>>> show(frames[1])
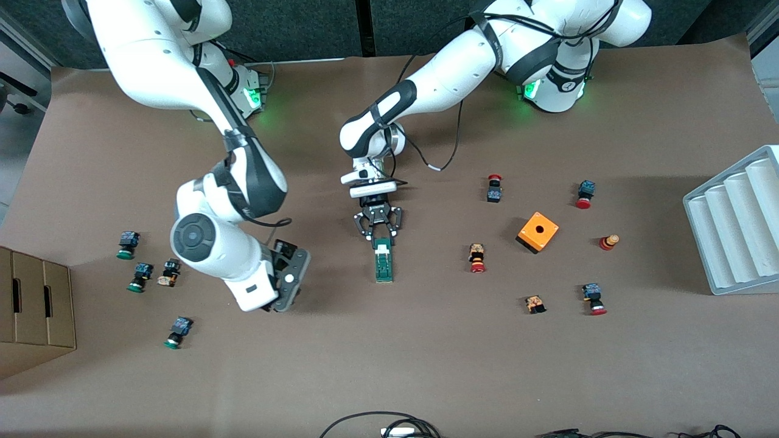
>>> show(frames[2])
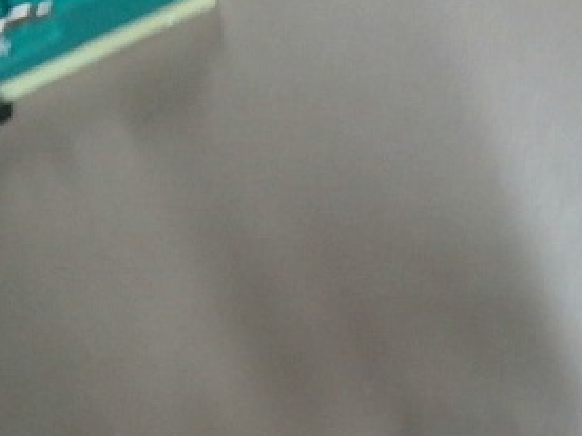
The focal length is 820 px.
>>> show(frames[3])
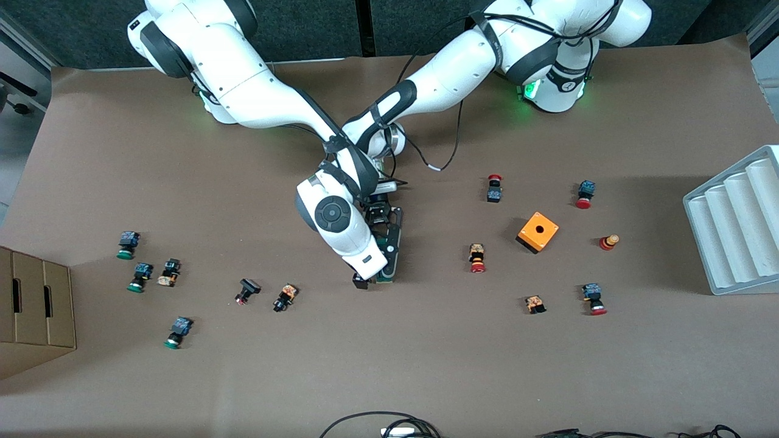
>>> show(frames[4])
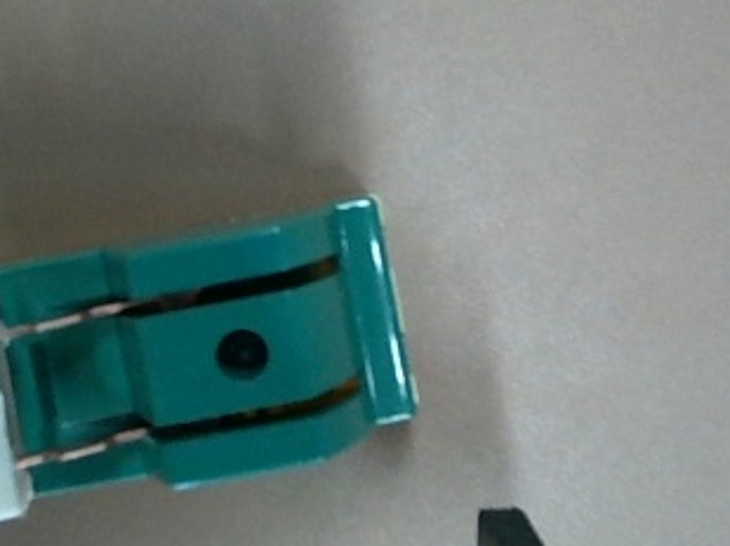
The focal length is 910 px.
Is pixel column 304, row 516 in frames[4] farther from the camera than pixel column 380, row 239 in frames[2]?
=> No
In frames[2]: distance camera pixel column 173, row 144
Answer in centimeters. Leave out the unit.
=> 35.2
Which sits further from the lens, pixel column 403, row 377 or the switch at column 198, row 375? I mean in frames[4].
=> pixel column 403, row 377
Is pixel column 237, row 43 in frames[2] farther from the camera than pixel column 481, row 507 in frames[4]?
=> Yes
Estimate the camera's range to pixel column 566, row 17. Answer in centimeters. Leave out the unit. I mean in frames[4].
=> 19.8
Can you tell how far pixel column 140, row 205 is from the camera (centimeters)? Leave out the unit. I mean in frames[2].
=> 35.6
